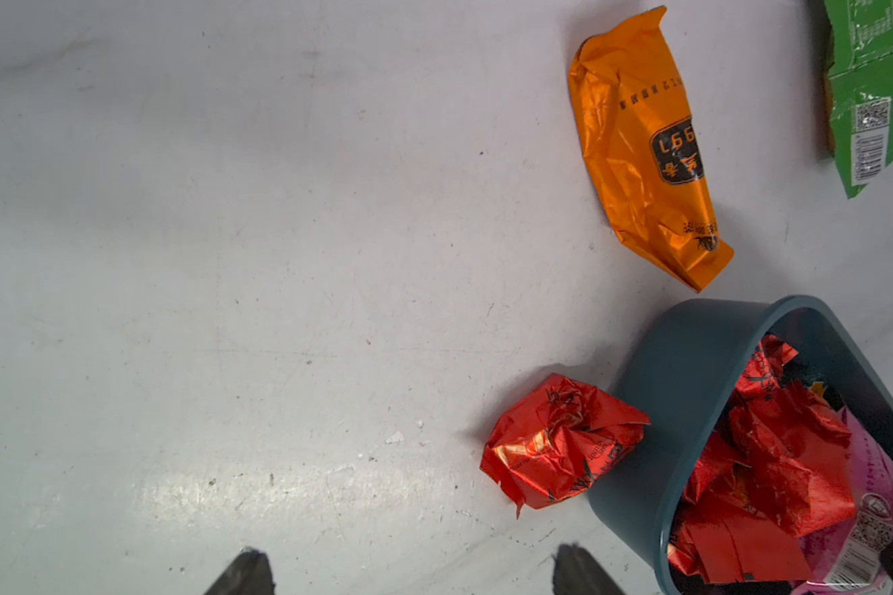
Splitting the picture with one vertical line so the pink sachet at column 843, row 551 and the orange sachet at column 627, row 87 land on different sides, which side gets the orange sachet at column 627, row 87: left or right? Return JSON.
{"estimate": "left"}
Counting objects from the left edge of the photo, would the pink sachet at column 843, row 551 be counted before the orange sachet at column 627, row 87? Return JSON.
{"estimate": "no"}
